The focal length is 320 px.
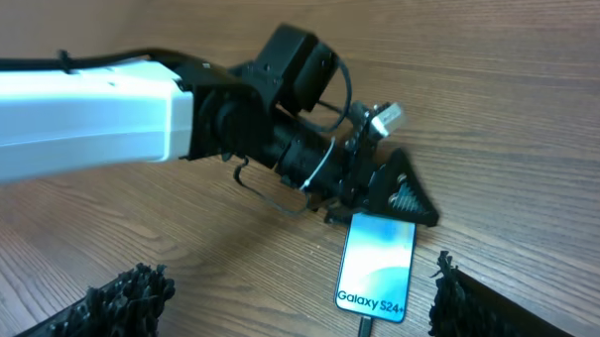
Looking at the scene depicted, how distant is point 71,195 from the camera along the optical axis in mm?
613

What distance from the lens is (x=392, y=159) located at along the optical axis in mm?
285

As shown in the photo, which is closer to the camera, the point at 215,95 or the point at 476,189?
the point at 215,95

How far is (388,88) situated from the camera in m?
0.471

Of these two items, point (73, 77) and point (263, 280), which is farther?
point (263, 280)

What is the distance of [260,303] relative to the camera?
0.397 meters

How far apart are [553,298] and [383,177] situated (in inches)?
8.15

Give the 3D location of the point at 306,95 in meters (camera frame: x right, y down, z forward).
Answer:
(0.006, -0.065, 0.288)

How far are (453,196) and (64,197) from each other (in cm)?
67.7

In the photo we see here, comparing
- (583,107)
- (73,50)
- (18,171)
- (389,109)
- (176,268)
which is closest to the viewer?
(18,171)

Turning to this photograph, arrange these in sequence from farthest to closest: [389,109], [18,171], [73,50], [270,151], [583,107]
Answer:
[73,50] → [583,107] → [389,109] → [270,151] → [18,171]

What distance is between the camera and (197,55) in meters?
0.671

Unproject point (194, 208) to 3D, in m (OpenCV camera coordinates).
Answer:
(-0.161, 0.062, 0.497)

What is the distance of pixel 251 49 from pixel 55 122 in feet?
1.629

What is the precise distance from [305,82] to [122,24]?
2.531ft

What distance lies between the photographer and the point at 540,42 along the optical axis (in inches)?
16.49

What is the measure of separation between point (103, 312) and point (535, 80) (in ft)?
1.621

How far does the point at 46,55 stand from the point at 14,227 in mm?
374

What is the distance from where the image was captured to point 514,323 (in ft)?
0.205

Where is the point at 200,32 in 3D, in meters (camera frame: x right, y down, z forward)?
(-0.218, -0.300, 0.704)

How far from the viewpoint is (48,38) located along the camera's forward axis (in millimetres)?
701

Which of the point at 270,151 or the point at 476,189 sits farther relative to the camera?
the point at 476,189

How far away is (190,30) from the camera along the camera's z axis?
2.371 ft
